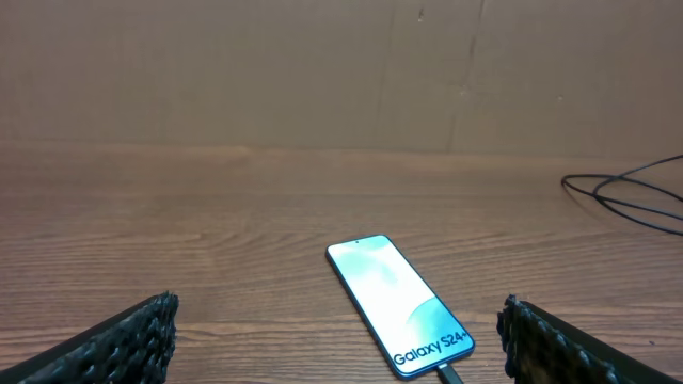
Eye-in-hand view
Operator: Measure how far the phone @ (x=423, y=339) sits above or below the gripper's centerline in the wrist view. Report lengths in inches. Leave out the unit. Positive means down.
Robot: 6.2
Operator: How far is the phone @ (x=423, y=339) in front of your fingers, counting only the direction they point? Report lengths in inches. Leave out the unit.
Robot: 5.0
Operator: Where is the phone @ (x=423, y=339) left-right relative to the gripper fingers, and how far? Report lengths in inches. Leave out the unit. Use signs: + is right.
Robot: 2.6
